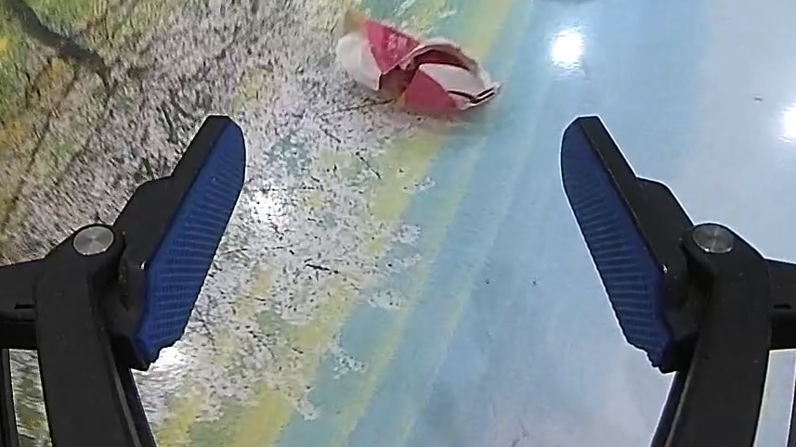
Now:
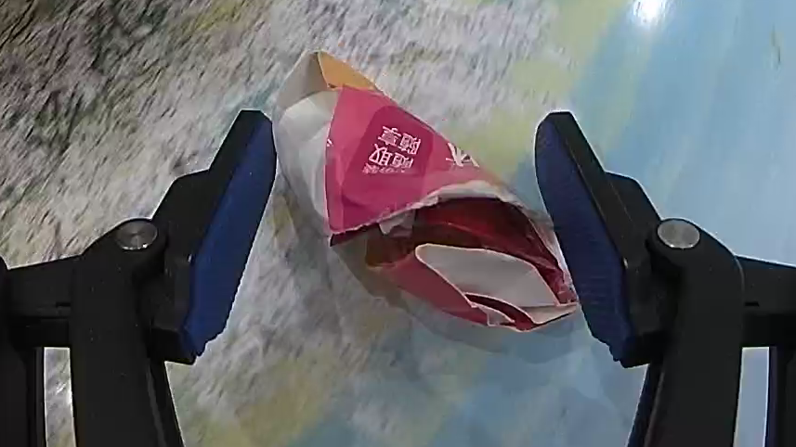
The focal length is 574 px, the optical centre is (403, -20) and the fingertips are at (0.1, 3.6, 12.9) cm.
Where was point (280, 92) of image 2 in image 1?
[299, 136]
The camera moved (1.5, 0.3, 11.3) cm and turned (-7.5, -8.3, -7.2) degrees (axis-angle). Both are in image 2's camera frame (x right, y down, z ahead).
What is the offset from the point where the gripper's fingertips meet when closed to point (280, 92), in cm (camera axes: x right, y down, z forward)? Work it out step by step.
Match in image 1: (299, 136)
Lens distortion: small
Corrected for the turn = (299, 136) rotated by (7.5, 8.3, 7.2) degrees = (371, 47)
Disparity in x = 371 - 280 = 91 px
Pixels from centre = 371 - 403 = -32 px
Depth = (focal length × move right - pixels from centre × move ahead) / disparity = (574 × 1.5 - (-32) × 11.3) / 91 = (861 - (-361.6)) / 91 = 1222.6 / 91 = 13.4 cm
Right of the camera = (x - centre x) × depth / focal length = (280 - 403) × 13.4 / 574 = -2.9 cm
Down from the camera = (y - centre y) × depth / focal length = (92 - (-20)) × 13.4 / 574 = 2.6 cm
Offset = (right, down, depth) - fingertips = (-2.9, 2.6, 13.4) - (0.1, 3.6, 12.9) = (-3.0, -1.0, 0.5) cm
Would the fingertips close on that exact spot? maybe
